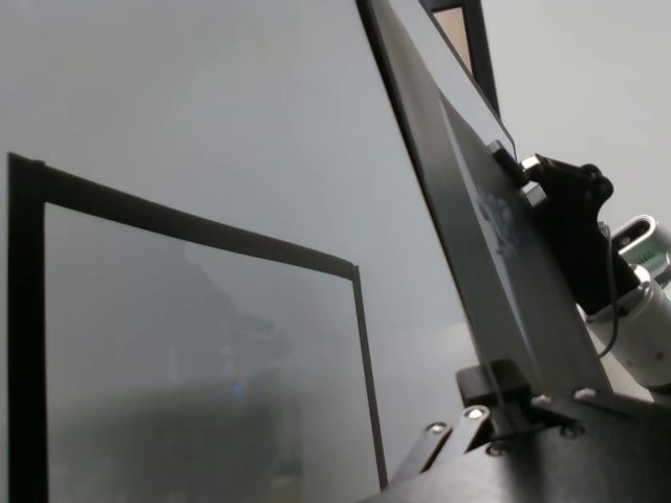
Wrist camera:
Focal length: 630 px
In the comparison between the point at <138, 73> and the point at <38, 263>, the closer to the camera is the point at <38, 263>.
In this image, the depth of the point at <106, 238> is roughly 11.0 in.
The point at <106, 238> lies at a distance from the point at <121, 274> of about 0.7 in.
The point at <121, 274> is at a depth of 11.2 in.
